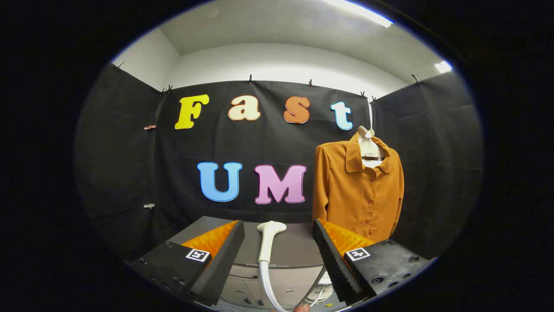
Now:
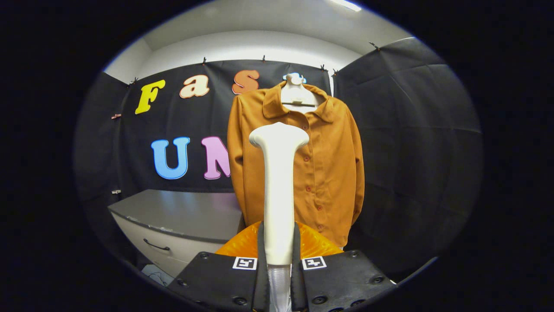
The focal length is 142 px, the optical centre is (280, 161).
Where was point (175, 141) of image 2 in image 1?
[225, 166]
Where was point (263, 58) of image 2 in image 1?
[310, 82]
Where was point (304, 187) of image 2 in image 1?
[364, 221]
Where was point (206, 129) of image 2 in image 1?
[259, 157]
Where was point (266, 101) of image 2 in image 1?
[348, 157]
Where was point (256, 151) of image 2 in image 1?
[341, 202]
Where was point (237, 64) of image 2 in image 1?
[286, 87]
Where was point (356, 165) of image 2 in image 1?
[398, 203]
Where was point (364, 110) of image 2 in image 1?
[400, 144]
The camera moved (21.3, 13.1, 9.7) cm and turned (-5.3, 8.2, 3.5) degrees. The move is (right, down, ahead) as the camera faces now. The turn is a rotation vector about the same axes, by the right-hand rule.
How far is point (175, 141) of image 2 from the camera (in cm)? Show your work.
Same point in image 1: (225, 166)
Lens distortion: too large to triangulate
Depth ≈ 75.9 cm
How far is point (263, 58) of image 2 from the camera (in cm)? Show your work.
Same point in image 1: (310, 82)
Lens distortion: too large to triangulate
Depth ≈ 92.1 cm
